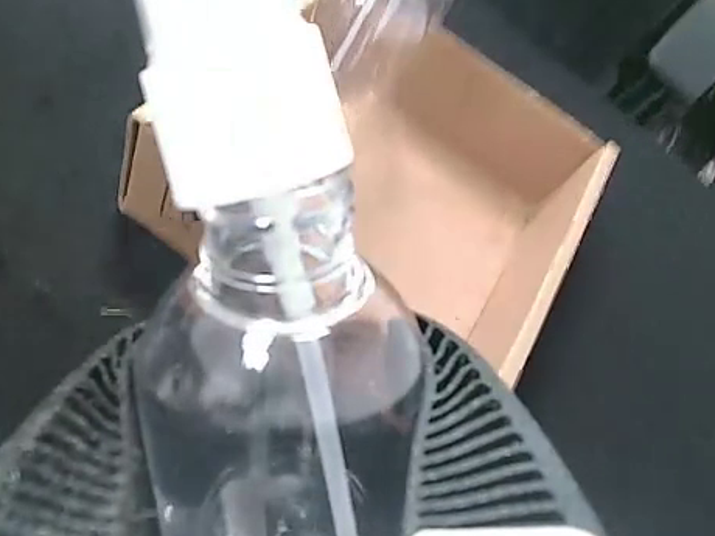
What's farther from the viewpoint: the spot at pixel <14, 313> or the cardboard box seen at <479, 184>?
The cardboard box seen at <479, 184>, by depth.

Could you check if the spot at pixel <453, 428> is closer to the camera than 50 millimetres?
no

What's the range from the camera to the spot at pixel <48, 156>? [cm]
It's about 27.3 centimetres away.

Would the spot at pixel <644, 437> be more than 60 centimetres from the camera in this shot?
no

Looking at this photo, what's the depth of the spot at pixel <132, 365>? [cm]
Roughly 10.9 centimetres.

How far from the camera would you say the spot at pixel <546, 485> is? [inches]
Maybe 3.6 inches.

